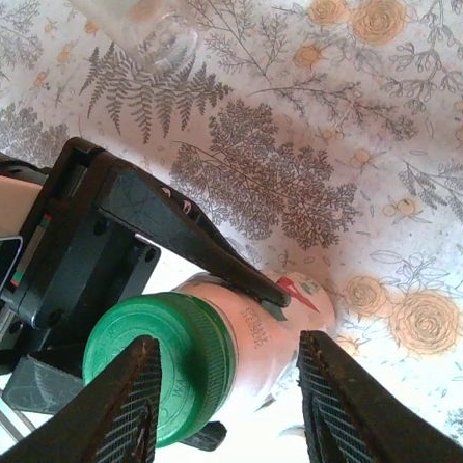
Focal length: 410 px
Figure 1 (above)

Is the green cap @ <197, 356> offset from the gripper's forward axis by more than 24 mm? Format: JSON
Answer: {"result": false}
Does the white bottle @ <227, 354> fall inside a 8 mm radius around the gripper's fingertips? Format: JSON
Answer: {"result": false}
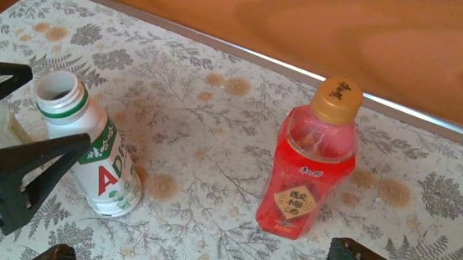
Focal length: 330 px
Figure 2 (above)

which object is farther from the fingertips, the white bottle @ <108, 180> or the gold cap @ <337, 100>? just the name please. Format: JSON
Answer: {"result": "white bottle"}
